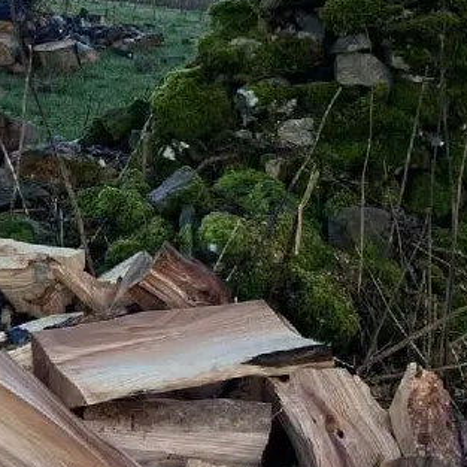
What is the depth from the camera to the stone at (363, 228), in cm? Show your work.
Edge pixels: (327, 228), (392, 228)
Real size across the view ≈ 30.0 cm
Apparent size = 392 - 327 = 65 px
Focal length ≈ 1000 px
Distance from the camera = focal length × real size / apparent size = 1000 × 30.0 / 65 = 461.5 cm
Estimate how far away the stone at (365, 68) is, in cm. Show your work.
Edge pixels: (334, 70), (387, 70)
Real size across the view ≈ 29.4 cm
Apparent size = 387 - 334 = 53 px
Distance from the camera = focal length × real size / apparent size = 1000 × 29.4 / 53 = 554.7 cm
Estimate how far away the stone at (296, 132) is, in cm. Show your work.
Edge pixels: (276, 132), (314, 132)
Real size across the view ≈ 20.5 cm
Apparent size = 314 - 276 = 38 px
Distance from the camera = focal length × real size / apparent size = 1000 × 20.5 / 38 = 539.5 cm
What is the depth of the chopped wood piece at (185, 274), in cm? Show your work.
Edge pixels: (128, 292), (225, 285)
Real size across the view ≈ 32.2 cm
Apparent size = √((225 - 128)² + (292 - 285)²) = 97 px
Distance from the camera = focal length × real size / apparent size = 1000 × 32.2 / 97 = 332.0 cm
